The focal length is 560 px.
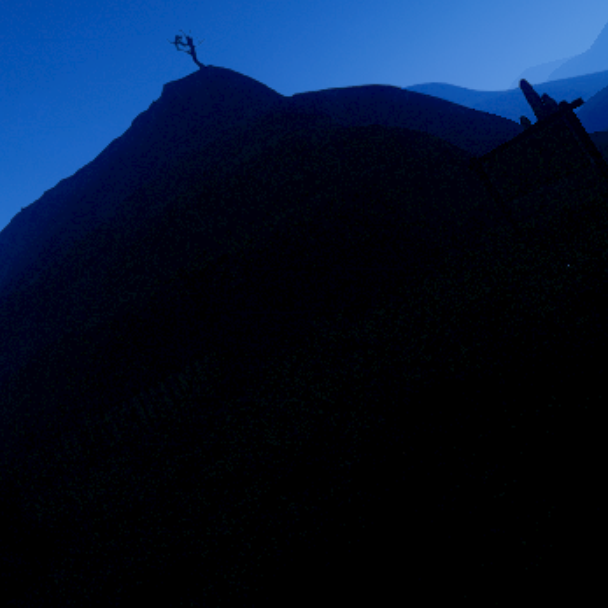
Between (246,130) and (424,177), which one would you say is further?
(246,130)

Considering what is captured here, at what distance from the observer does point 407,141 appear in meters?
20.3

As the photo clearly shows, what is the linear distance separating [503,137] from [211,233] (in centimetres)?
2371

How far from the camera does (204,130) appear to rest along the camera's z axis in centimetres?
3812

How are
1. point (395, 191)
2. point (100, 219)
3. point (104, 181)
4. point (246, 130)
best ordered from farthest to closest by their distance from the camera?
1. point (104, 181)
2. point (100, 219)
3. point (246, 130)
4. point (395, 191)

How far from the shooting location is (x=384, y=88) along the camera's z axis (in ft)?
128

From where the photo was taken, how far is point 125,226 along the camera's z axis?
28.8m

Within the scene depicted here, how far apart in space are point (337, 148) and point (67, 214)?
26.4 m

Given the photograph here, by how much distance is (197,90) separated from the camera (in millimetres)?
42489

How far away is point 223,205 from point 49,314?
1143 cm

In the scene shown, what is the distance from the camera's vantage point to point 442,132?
37.0m

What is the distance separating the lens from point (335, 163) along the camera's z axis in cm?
2087

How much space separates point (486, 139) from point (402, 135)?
17089 mm

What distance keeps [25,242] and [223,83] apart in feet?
76.5

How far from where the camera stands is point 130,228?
28.1 metres

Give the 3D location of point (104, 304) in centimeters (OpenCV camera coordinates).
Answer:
(-821, -3, 2260)

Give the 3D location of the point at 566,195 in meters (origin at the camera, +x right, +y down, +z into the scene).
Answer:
(7.48, -3.18, 16.43)

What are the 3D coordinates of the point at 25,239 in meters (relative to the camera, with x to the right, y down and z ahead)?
(-25.27, -5.84, 48.63)

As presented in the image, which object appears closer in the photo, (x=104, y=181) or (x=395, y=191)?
(x=395, y=191)

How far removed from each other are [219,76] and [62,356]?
101ft

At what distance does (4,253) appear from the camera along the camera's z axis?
51.4 m

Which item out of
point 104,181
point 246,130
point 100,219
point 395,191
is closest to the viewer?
point 395,191
